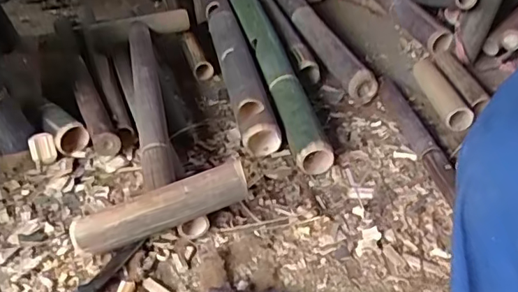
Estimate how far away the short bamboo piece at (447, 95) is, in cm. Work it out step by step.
Edge pixels: (415, 63), (467, 128)
Real span ≈ 18.2 cm
Span in the image = √((467 - 415)² + (128 - 63)²) = 83 px
Focal length ≈ 550 px
Depth = focal length · real span / span in the image = 550 · 18.2 / 83 = 120.6 cm
